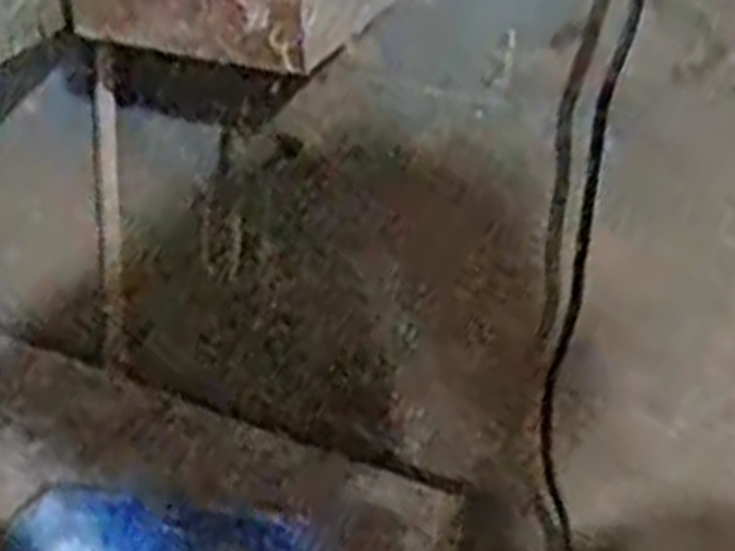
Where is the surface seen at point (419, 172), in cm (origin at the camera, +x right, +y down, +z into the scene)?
(3.0, -6.0, 76.0)

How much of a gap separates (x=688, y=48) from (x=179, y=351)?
0.41m

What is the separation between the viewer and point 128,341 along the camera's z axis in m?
0.91

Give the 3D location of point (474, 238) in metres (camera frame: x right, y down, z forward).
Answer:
(0.062, -0.021, 0.765)

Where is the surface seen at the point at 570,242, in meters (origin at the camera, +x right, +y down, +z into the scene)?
(0.107, -0.018, 0.702)

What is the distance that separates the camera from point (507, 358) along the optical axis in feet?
2.61

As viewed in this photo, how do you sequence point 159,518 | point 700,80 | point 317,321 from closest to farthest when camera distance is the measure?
point 700,80 → point 159,518 → point 317,321

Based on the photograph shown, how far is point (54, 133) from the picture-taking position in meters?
0.86

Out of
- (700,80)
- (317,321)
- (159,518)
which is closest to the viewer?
(700,80)

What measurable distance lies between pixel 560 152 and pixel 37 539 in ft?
1.25

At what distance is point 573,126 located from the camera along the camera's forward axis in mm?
681

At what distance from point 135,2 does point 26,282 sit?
349 millimetres

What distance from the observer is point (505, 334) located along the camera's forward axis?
787mm

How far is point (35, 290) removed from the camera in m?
0.92

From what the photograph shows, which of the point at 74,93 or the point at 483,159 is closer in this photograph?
the point at 483,159

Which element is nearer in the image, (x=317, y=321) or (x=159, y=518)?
(x=159, y=518)

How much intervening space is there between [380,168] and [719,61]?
20.6cm

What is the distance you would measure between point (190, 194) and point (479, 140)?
214 mm

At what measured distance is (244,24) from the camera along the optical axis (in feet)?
1.99

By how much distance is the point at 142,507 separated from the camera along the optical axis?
0.77 metres

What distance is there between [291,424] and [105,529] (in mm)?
169

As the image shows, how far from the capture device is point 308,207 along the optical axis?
2.668 feet

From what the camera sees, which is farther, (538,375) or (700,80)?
(538,375)
